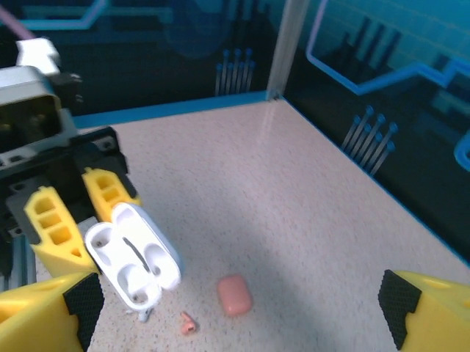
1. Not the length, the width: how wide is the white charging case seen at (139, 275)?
39 millimeters
